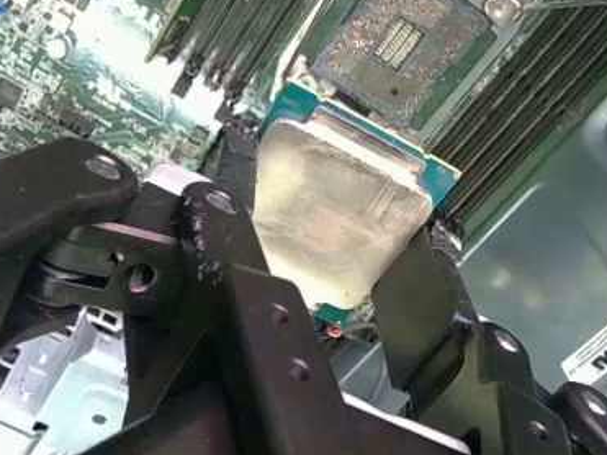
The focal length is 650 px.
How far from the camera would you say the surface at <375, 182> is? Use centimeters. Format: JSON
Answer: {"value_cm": 14.3}
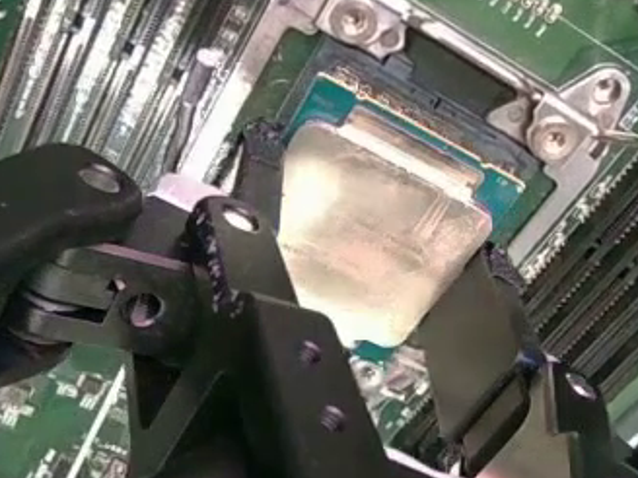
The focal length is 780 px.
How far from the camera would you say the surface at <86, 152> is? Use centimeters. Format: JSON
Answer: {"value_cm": 10.9}
